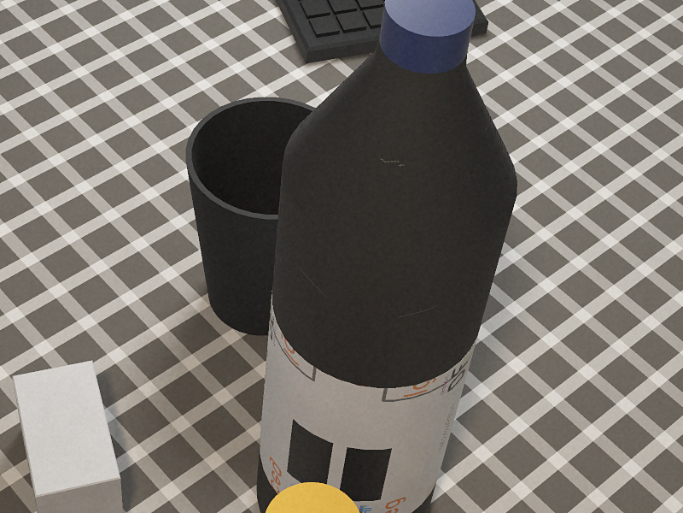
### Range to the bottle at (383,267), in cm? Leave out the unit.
47.0

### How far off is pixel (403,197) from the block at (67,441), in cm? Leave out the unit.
24.5

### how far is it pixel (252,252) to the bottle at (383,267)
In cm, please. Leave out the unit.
20.2

